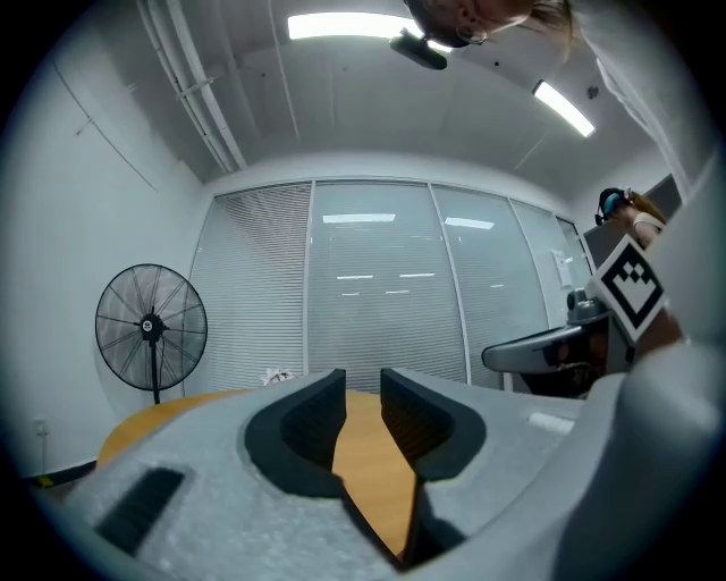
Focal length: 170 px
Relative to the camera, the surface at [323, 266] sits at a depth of 1.208 m.
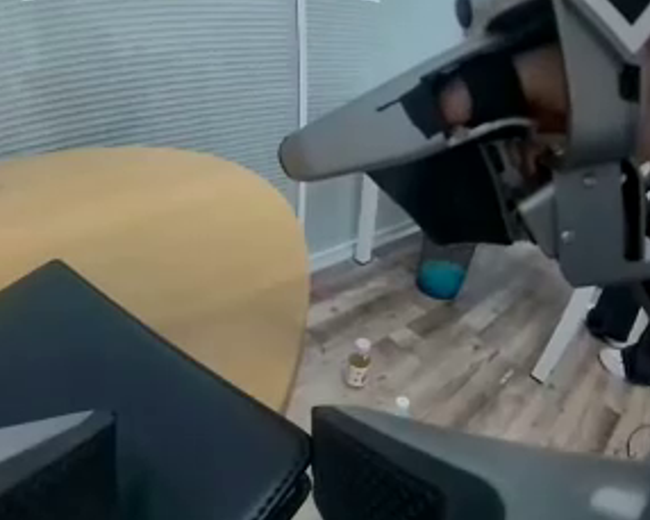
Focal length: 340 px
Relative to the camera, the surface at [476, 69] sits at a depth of 0.115 m.
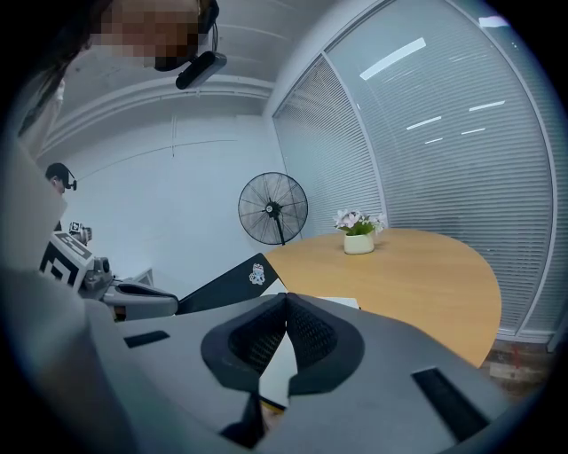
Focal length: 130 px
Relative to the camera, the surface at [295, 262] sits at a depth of 0.577 m.
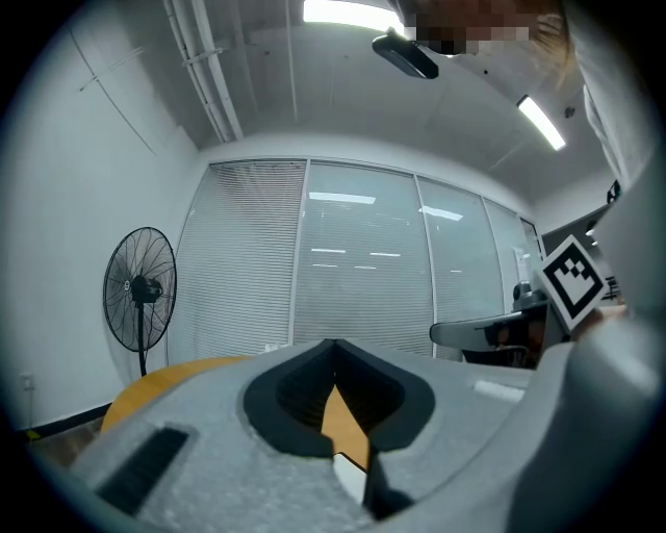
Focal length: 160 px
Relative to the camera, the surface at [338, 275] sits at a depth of 1.131 m.
